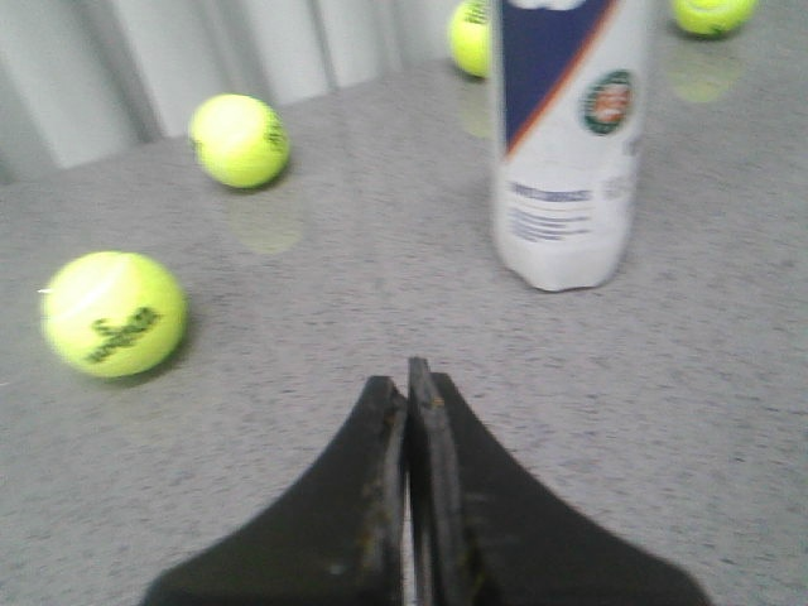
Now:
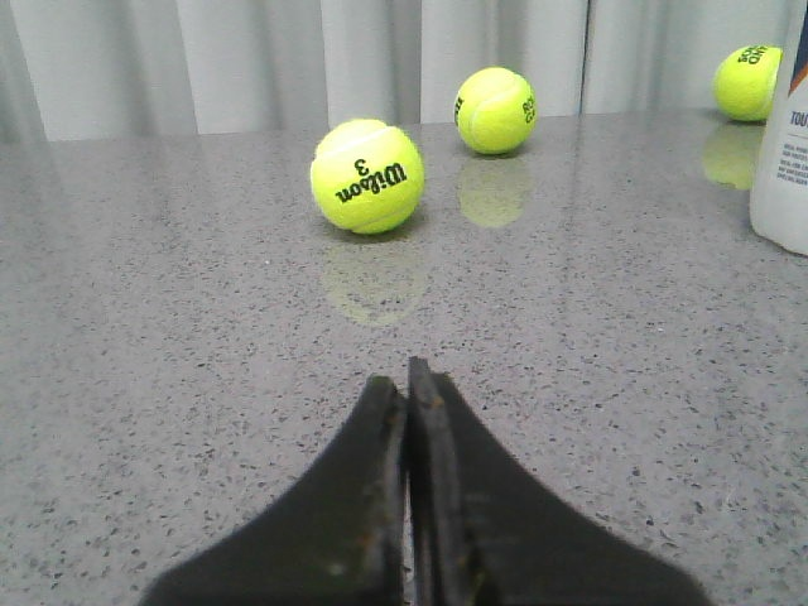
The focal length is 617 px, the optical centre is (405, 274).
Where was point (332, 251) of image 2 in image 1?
[103, 412]
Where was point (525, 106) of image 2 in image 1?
[272, 137]
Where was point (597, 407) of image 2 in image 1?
hidden
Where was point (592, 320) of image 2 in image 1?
hidden
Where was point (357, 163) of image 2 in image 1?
[95, 325]
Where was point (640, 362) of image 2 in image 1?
hidden
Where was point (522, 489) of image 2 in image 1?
on the gripper
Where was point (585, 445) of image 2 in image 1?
out of view
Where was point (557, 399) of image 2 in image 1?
hidden
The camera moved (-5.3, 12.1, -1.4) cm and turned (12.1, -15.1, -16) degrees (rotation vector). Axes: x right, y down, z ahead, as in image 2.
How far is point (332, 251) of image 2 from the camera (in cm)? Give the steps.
In image 1: (103, 412)
Lens distortion: small
With the camera's turn undone = (103, 412) rotated by (-12.1, 15.1, 16) degrees = (231, 470)
Shift in y = 470 - 251 = 219 px
Pixels from centre = 470 - 274 = 196 px
Depth = (focal length * move down - pixels from centre * move ahead) / shift = (617 * 12.1 - 196 * (-1.4)) / 219 = (7465.7 - (-274.4)) / 219 = 7740.1 / 219 = 35.3 cm
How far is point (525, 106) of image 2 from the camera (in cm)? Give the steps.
In image 1: (272, 137)
Lens distortion: small
With the camera's turn undone = (272, 137) rotated by (-12.1, 15.1, 16) degrees = (460, 262)
Shift in y = 262 - 106 = 156 px
Pixels from centre = 262 - 274 = -12 px
Depth = (focal length * move down - pixels from centre * move ahead) / shift = (617 * 12.1 - (-12) * (-1.4)) / 156 = (7465.7 - 16.8) / 156 = 7448.9 / 156 = 47.7 cm
